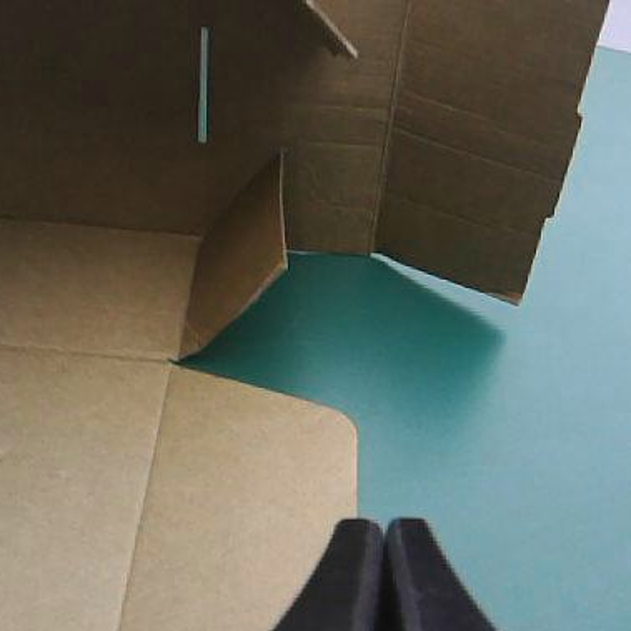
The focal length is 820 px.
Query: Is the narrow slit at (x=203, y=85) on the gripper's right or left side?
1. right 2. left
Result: 2
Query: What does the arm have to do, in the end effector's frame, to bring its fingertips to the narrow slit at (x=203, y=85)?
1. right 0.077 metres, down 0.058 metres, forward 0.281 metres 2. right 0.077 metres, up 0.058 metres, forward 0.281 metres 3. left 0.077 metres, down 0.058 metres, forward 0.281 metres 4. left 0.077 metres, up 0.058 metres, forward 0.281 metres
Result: 4
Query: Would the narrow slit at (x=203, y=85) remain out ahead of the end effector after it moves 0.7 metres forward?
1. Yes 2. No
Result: 2
